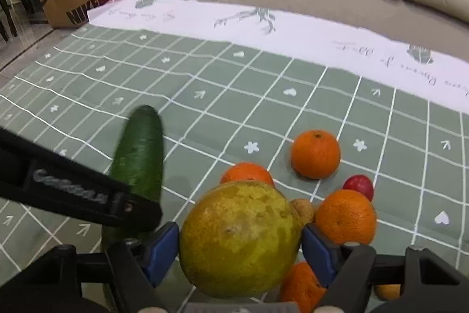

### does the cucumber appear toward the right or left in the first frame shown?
left

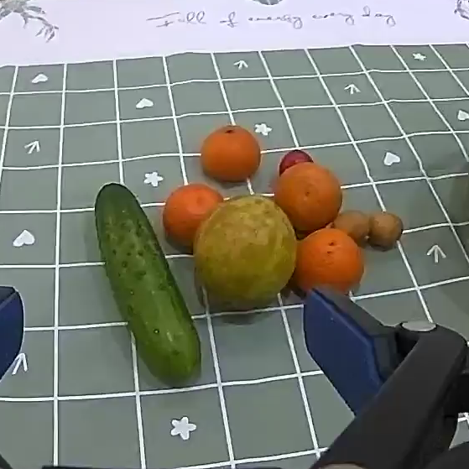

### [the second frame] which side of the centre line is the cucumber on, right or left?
left

